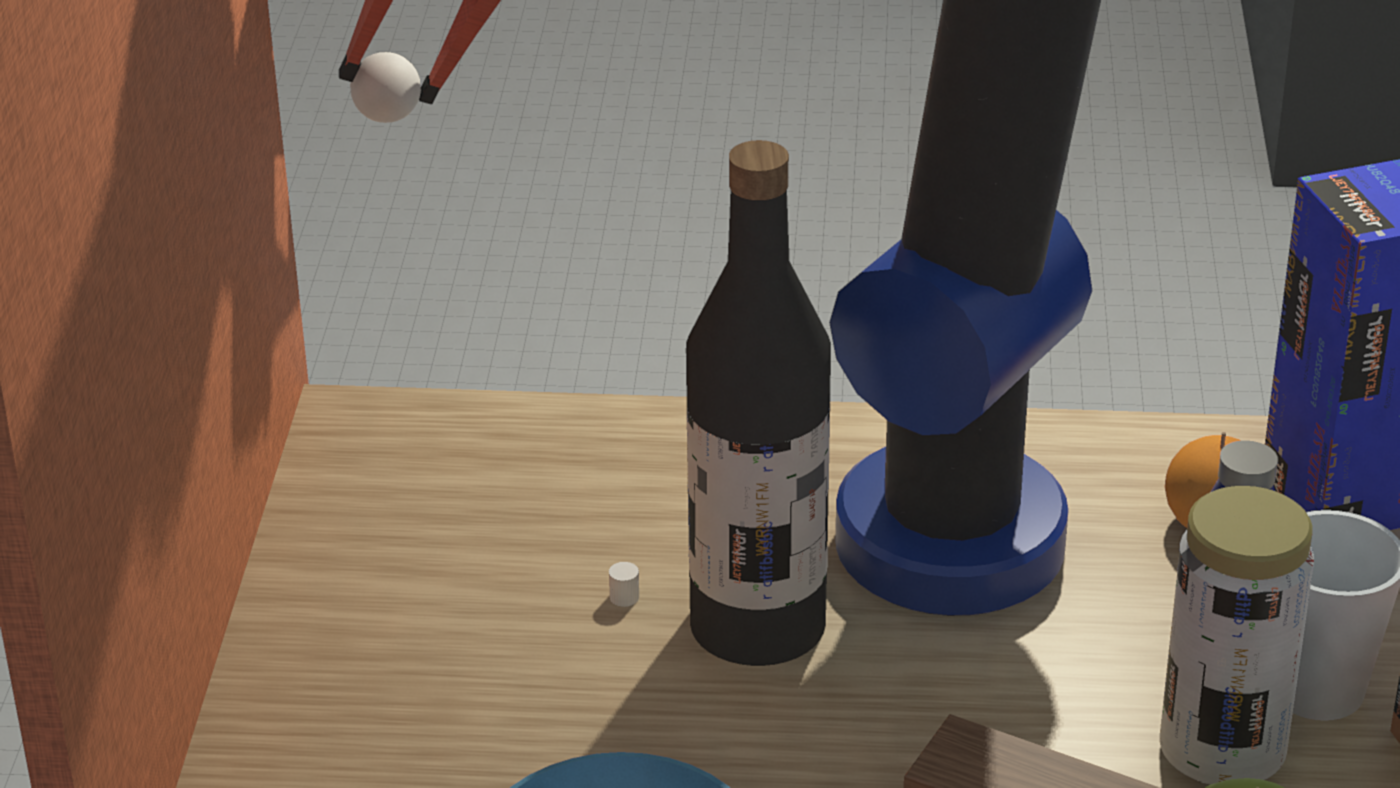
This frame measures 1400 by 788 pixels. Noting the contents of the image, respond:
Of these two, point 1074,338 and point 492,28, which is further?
point 492,28

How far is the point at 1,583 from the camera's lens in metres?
1.259

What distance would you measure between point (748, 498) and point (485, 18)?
0.377 metres

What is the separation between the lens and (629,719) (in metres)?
1.560

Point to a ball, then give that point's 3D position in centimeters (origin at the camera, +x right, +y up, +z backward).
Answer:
[385, 87], at (-18.9, 18.4, -175.3)

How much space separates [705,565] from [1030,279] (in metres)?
0.232

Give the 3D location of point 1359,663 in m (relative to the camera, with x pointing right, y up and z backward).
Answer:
(0.346, -0.141, -1.529)

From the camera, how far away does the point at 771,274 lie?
1476mm

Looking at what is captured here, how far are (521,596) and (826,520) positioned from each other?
0.624ft

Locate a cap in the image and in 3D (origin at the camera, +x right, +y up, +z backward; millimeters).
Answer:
[624,584], at (-42, -106, -1628)

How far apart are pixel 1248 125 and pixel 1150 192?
198 mm

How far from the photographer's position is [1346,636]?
151.1 cm

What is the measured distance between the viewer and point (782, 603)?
1.572 metres

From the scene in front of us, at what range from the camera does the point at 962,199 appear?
4.903 ft

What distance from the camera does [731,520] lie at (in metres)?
1.540

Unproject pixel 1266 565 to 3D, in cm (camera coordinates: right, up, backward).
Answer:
(27.7, -8.4, -142.3)

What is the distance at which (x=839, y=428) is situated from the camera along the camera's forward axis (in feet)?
5.824

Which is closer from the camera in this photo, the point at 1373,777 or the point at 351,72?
the point at 1373,777

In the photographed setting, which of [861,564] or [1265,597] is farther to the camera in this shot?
[861,564]
